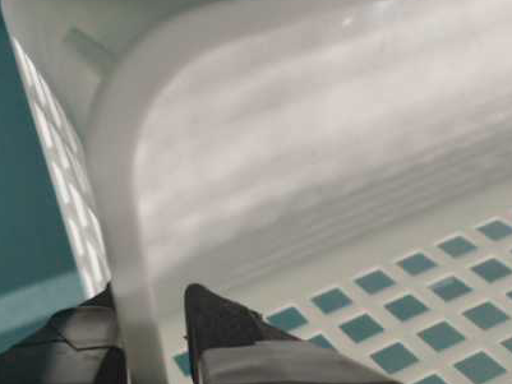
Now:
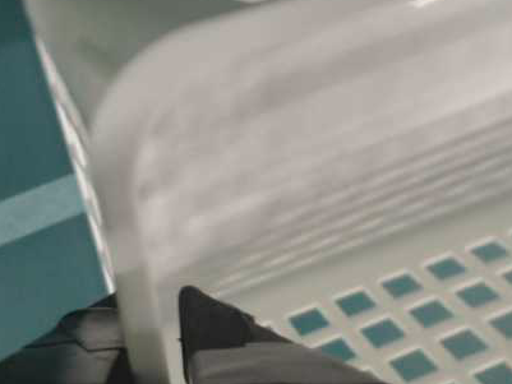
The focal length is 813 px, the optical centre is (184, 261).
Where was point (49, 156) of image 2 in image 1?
[41, 257]
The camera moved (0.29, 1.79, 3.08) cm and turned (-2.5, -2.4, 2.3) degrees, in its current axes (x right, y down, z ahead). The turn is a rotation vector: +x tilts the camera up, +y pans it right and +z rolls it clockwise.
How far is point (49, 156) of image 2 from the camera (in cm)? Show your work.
In image 1: (41, 257)
Lens distortion: small
Without the rotation = (41, 257) rotated by (2.5, 2.4, -2.3) degrees = (75, 227)
Shift in y = 227 - 156 = 71 px
Pixels from centre = 227 - 261 = -34 px
Depth = (focal length * move down - pixels from centre * move ahead) / shift = (813 * 1.79 - (-34) * 3.08) / 71 = (1455.27 - (-104.72)) / 71 = 1559.99 / 71 = 22.0 cm
